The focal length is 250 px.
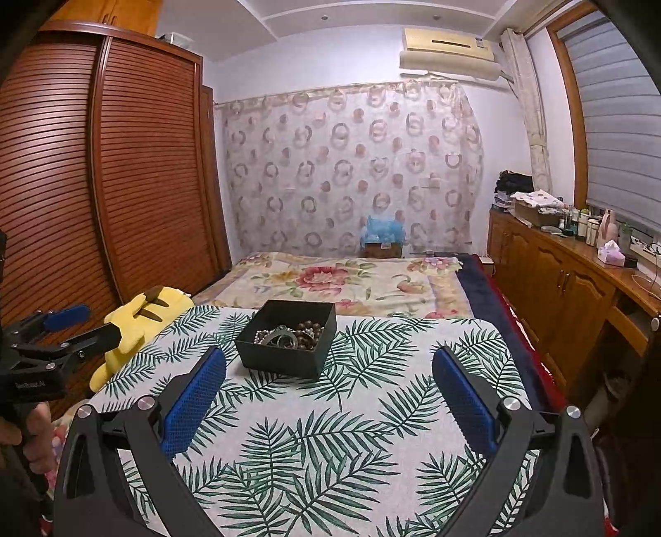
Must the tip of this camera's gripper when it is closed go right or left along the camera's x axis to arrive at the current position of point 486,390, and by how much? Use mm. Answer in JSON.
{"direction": "right", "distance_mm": 56}

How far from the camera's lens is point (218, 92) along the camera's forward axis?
73.47 inches

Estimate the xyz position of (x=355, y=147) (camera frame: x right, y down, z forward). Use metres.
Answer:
(0.217, -1.107, 1.940)

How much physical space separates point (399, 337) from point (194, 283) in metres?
1.212

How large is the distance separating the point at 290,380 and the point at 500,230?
208.7 cm

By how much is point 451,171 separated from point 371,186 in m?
0.712

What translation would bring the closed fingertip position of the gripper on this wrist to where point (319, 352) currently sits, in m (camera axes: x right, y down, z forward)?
(-0.015, 0.069, 0.222)

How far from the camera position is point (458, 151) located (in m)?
1.746

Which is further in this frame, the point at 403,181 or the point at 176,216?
the point at 403,181

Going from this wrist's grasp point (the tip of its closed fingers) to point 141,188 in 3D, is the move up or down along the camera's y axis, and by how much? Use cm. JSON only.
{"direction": "up", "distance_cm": 43.2}

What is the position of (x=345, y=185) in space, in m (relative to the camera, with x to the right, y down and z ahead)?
(0.143, -0.802, 2.088)

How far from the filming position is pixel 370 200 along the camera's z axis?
2113 mm

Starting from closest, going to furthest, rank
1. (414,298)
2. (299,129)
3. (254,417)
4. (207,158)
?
(254,417) < (414,298) < (207,158) < (299,129)

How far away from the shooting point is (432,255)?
213.4 centimetres

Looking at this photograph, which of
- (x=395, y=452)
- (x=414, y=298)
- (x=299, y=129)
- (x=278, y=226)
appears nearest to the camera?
(x=395, y=452)

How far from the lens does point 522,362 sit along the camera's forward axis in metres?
0.626

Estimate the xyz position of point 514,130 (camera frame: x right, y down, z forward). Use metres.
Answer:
(1.661, -1.330, 1.531)

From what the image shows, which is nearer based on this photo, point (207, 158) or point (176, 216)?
point (176, 216)

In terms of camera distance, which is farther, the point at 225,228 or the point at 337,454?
the point at 225,228

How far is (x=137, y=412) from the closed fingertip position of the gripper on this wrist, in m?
0.097

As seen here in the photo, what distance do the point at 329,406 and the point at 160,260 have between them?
109.4cm

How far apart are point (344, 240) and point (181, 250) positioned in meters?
1.461

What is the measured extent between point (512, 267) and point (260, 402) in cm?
193.3

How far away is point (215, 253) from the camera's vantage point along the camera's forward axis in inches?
58.01

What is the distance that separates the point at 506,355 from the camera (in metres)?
0.328

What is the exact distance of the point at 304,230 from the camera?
2.303 metres

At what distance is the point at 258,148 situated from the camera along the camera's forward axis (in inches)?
80.61
